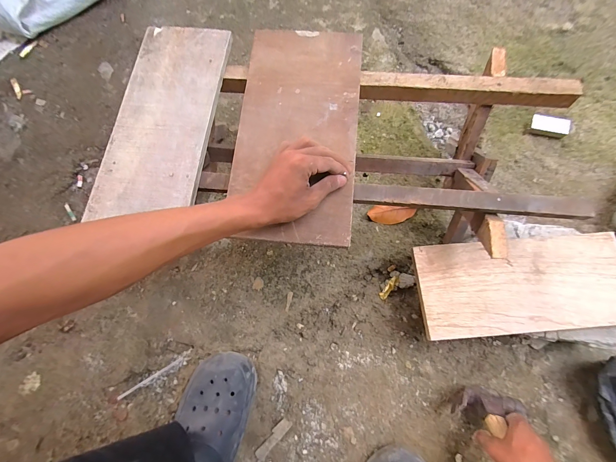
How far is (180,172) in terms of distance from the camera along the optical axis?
0.411 m

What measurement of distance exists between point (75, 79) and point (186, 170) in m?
0.608

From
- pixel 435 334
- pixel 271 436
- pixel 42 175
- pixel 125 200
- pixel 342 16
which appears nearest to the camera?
pixel 125 200

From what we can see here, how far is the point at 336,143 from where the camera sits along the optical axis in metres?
0.407

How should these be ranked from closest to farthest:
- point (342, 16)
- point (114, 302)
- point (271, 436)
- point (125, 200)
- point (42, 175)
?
point (125, 200), point (271, 436), point (114, 302), point (42, 175), point (342, 16)

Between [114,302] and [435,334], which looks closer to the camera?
[435,334]

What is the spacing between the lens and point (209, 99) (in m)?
0.442

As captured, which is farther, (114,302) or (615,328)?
(114,302)

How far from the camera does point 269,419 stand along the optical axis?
1.652 ft

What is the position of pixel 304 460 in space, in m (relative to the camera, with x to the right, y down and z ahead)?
(-0.005, 0.390, 0.483)

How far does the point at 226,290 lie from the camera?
1.835 feet

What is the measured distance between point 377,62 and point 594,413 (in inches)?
32.34

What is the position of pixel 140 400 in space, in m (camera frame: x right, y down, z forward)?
(-0.303, 0.308, 0.515)

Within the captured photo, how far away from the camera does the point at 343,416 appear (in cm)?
50.1

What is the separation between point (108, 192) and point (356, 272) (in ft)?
1.427

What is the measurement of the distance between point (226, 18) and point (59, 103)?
474mm

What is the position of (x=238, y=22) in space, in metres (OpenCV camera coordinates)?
(-0.183, -0.545, 0.743)

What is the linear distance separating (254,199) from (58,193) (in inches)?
23.64

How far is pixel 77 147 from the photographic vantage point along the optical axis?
2.195 ft

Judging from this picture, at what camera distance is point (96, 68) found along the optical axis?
734mm

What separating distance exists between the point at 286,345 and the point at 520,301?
0.403 metres

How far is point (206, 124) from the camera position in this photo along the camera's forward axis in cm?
42.9

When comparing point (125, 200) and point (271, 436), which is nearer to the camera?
point (125, 200)
